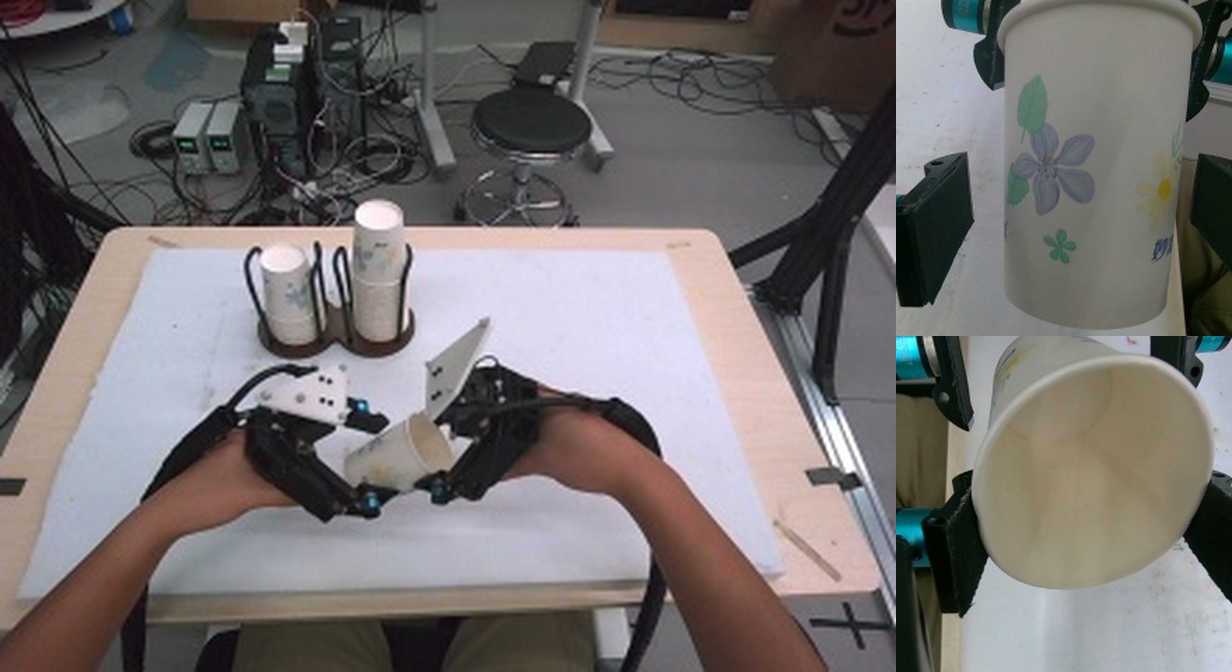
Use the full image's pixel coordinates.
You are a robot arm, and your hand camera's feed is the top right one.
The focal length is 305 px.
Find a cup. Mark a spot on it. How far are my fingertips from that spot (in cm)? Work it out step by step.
Where the fingertips would meet: pixel (1080, 188), depth ≈ 11.4 cm
Cup: pixel (1093, 160), depth ≈ 7.8 cm
Forward = object depth − fingertip depth = 7.8 − 11.4 = -3.6 cm
Right of the fingertips ≈ 0.1 cm
Down from the fingertips ≈ -0.9 cm
Total distance = √(forward² + right² + down²) = √((-3.6)² + 0.1² + (-0.9)²) = 3.7 cm
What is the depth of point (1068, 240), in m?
0.082
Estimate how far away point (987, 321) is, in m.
0.191
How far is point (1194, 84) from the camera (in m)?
0.105
